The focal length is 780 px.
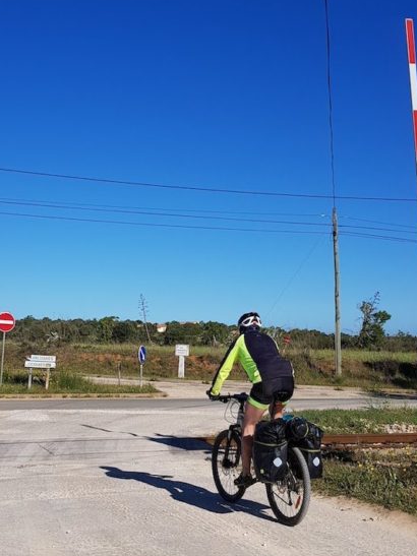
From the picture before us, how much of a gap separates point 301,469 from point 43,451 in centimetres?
678

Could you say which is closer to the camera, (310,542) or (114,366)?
(310,542)

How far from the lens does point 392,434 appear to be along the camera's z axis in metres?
14.6

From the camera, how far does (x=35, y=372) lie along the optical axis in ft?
108

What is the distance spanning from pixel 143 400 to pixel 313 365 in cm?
2591

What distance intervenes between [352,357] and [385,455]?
43187 millimetres

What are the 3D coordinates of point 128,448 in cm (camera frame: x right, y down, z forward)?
(-138, 295, 1336)

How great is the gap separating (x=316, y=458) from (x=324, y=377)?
41232mm

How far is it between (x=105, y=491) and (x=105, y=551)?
275 centimetres

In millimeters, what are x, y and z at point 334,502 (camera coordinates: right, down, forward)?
(1357, 2447, 8561)

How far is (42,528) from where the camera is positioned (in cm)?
737

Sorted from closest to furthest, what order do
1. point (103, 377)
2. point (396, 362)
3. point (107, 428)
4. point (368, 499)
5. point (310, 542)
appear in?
point (310, 542) < point (368, 499) < point (107, 428) < point (103, 377) < point (396, 362)

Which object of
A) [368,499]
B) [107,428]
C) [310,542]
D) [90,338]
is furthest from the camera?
[90,338]

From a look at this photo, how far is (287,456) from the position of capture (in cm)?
746

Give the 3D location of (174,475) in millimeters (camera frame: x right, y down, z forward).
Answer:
(-465, 2664, 10481)

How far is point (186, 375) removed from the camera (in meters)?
47.2

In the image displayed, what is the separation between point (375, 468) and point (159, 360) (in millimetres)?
41153

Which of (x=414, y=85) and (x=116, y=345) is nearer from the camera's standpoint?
(x=414, y=85)

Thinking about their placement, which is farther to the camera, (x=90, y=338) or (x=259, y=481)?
(x=90, y=338)

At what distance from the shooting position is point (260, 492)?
361 inches

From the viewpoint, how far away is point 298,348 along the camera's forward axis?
5760 cm

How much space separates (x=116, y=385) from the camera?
108 ft

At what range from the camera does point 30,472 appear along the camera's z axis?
1074 cm
